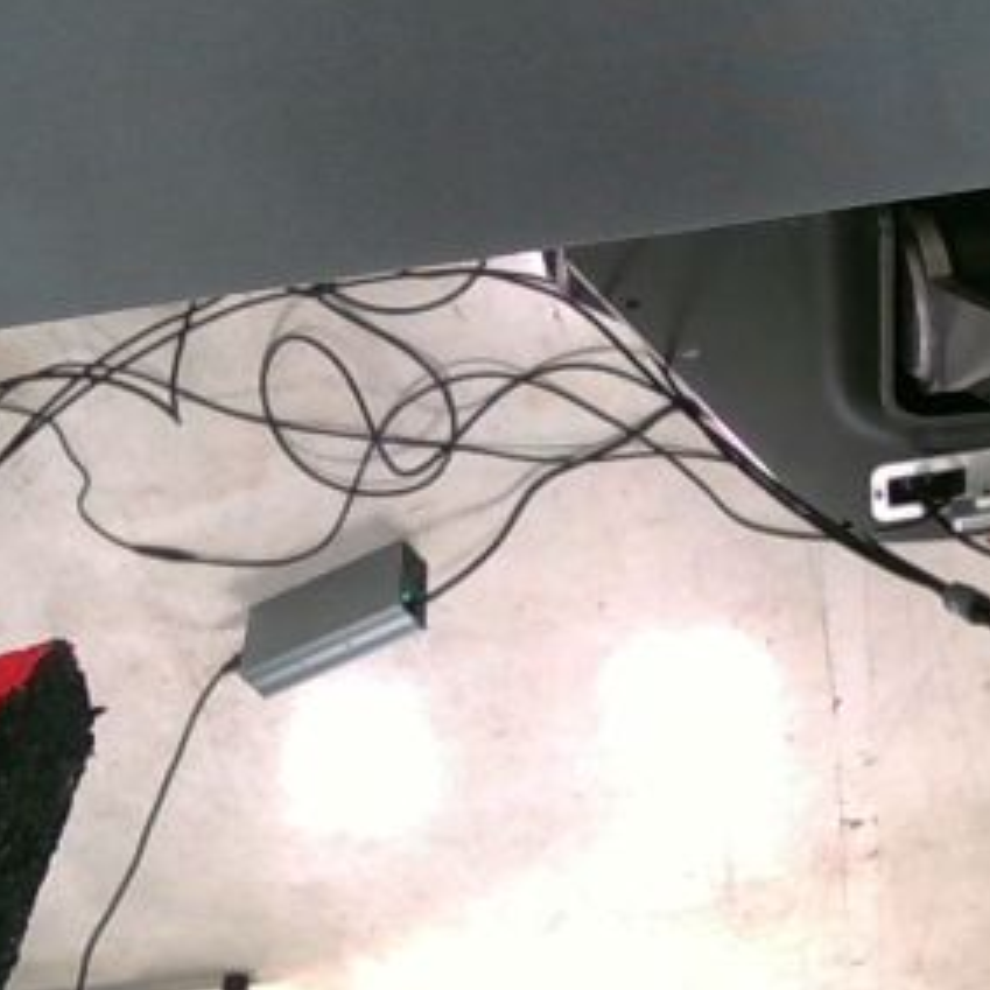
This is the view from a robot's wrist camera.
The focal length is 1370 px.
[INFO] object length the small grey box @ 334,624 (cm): 22
